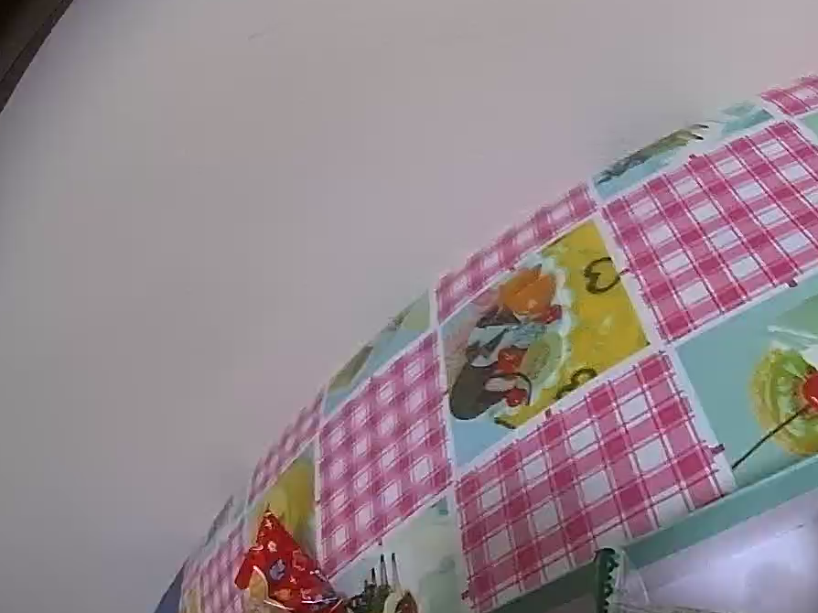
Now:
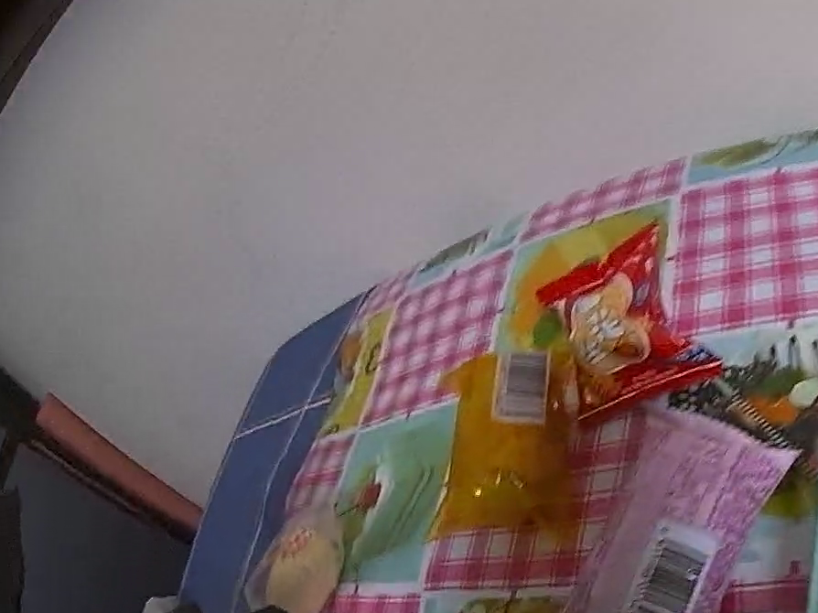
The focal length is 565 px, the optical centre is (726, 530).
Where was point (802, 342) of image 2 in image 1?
[386, 558]
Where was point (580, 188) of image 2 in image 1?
[273, 441]
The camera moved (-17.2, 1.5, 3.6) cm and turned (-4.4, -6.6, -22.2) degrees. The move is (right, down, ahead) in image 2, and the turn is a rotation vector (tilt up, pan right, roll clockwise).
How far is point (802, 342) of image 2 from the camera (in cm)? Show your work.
In image 1: (386, 558)
Lens distortion: too large to triangulate
Depth ≈ 24.0 cm
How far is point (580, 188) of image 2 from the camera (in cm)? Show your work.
In image 1: (273, 441)
Lens distortion: too large to triangulate
Depth ≈ 35.3 cm
